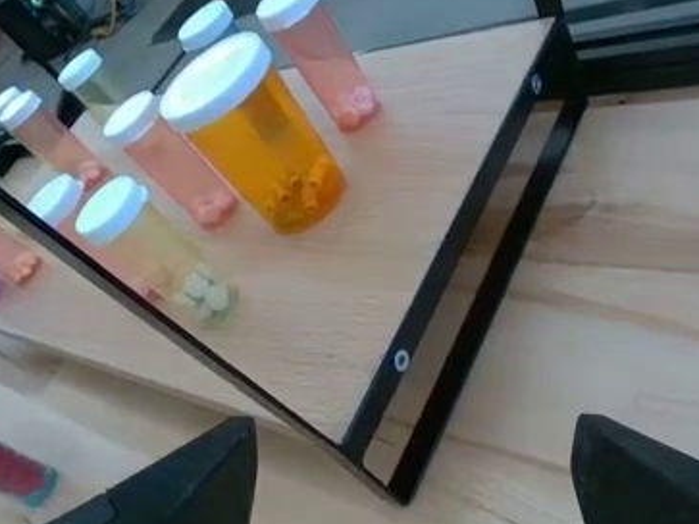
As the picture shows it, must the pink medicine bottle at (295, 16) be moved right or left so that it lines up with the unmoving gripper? right
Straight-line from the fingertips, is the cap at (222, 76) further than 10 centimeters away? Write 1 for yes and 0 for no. 1
